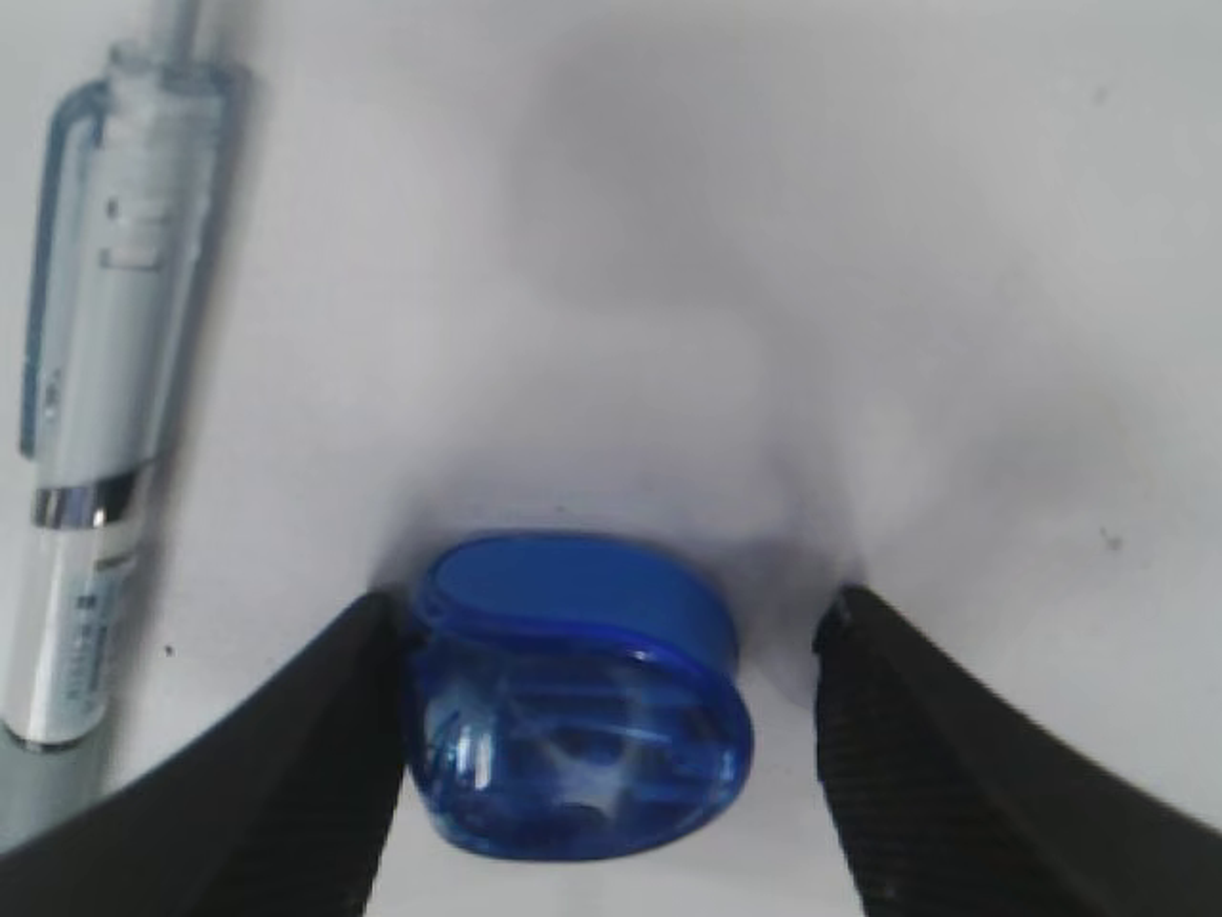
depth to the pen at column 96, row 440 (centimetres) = 9.8
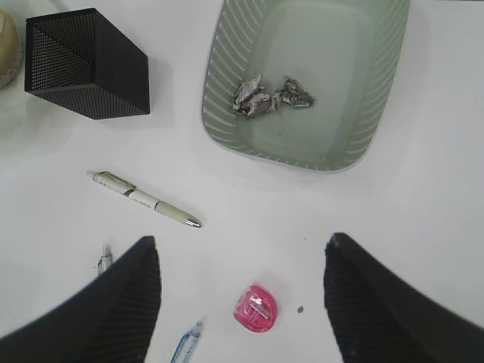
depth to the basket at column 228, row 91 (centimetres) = 38.4
